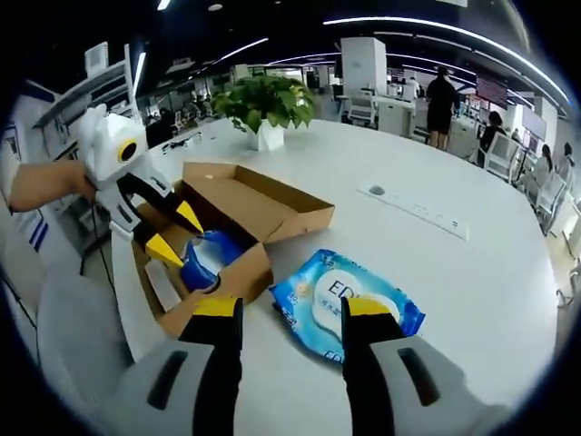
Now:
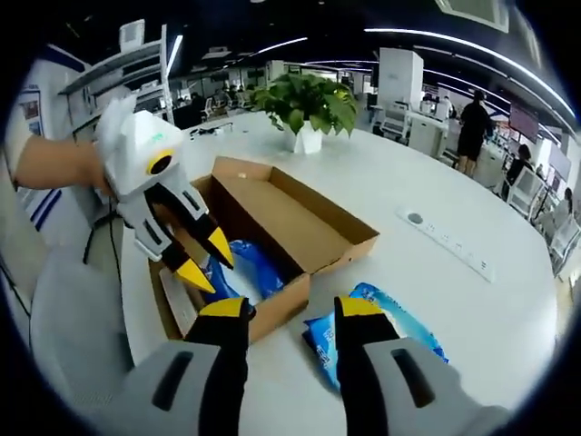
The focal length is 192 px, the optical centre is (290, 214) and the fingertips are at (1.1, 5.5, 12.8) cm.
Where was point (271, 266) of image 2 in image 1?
[235, 244]
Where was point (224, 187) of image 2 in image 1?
[193, 188]
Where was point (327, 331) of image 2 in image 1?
[290, 294]
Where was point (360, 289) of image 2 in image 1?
[318, 255]
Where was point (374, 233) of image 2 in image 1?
[327, 205]
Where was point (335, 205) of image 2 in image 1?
[293, 189]
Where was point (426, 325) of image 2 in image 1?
[390, 281]
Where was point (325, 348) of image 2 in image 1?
[290, 310]
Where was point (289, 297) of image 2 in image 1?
[250, 266]
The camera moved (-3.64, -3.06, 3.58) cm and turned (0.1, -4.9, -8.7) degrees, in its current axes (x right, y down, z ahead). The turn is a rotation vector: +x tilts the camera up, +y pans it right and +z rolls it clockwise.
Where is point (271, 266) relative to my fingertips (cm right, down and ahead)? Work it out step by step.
Match in image 1: (235, 244)
Lens distortion: small
Without the rotation = (235, 244) rotated by (-0.1, 4.9, 8.7) degrees = (249, 236)
Disparity in y = 236 - 266 = -30 px
Pixels from centre = 236 - 214 = 22 px
Depth = (focal length × move down - pixels from centre × move ahead) / disparity = (192 × (-3.06) - 22 × 3.58) / (-30) = (-587.52 - 78.76) / (-30) = -666.28 / (-30) = 22.2 cm
Right of the camera = (x - centre x) × depth / focal length = (271 - 290) × 22.2 / 192 = -2.2 cm
Down from the camera = (y - centre y) × depth / focal length = (266 - 214) × 22.2 / 192 = 6.0 cm
Offset = (right, down, depth) - fingertips = (-2.2, 6.0, 22.2) - (1.1, 5.5, 12.8) = (-3.3, 0.5, 9.4) cm
Between the fingers? no
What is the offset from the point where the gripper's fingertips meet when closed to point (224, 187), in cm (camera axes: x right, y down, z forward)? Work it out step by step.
Match in image 1: (193, 188)
Lens distortion: too large to triangulate
Estimated depth ≈ 31.8 cm
Right of the camera ≈ -11.5 cm
Down from the camera ≈ -4.8 cm
Offset = (right, down, depth) - fingertips = (-11.5, -4.8, 31.8) - (1.1, 5.5, 12.8) = (-12.6, -10.3, 19.0) cm
Between the fingers? no
